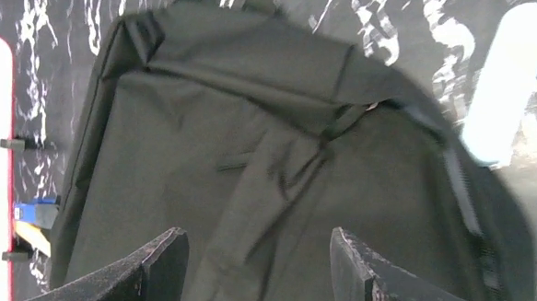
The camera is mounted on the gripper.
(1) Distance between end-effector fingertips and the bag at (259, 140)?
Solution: 17.3 cm
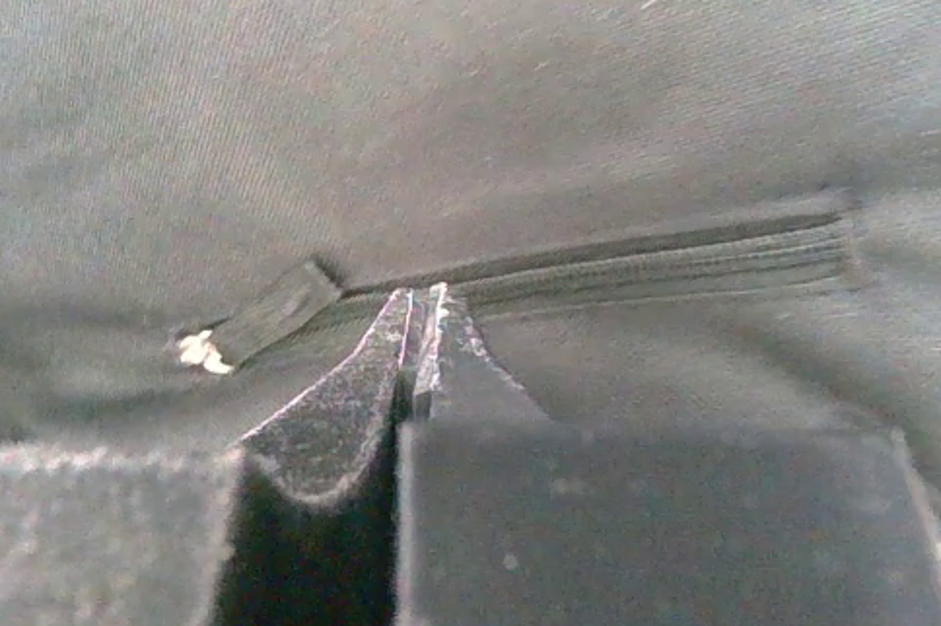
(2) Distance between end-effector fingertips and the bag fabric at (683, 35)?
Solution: 6.3 cm
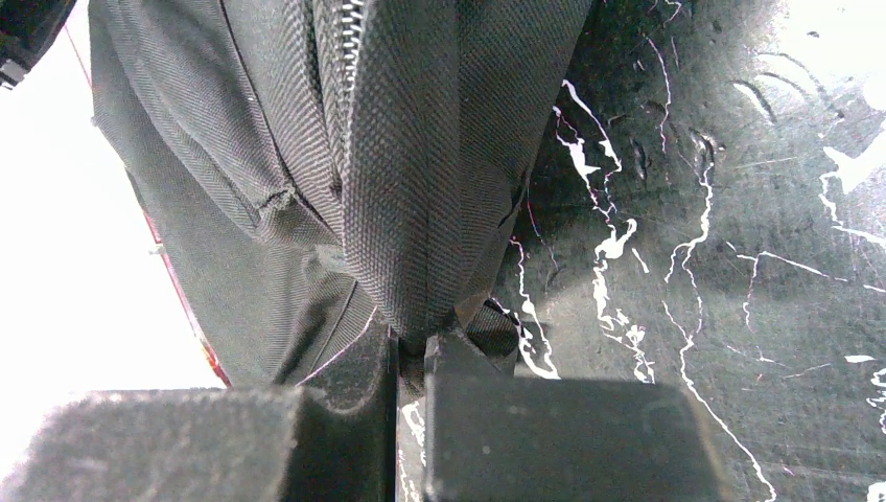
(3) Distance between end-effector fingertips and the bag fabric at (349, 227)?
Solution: 5.6 cm
